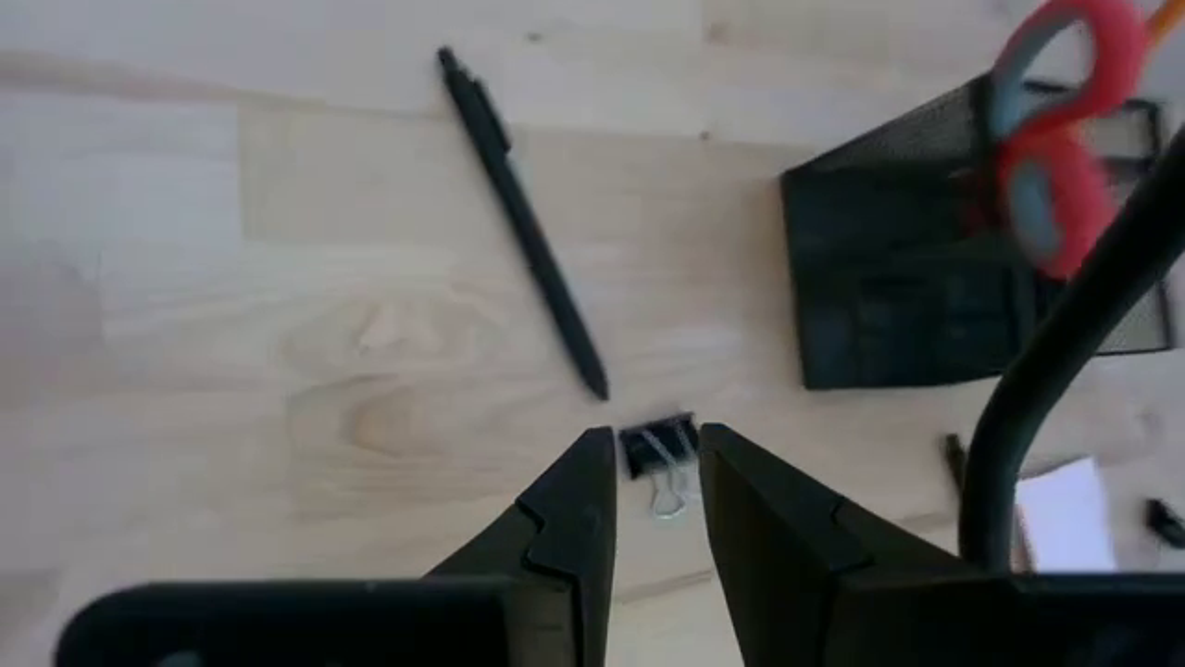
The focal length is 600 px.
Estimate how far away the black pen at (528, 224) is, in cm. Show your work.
True size ≈ 14.7 cm
Opposite edges: (449, 49), (607, 396)
Size in pixels = sqrt((607 - 449)^2 + (396 - 49)^2) = 381 px
Depth = focal length * true size / size in pixels = 600 * 14.7 / 381 = 23.1 cm
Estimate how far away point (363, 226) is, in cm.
21.3
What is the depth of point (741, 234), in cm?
27.4
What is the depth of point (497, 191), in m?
0.231
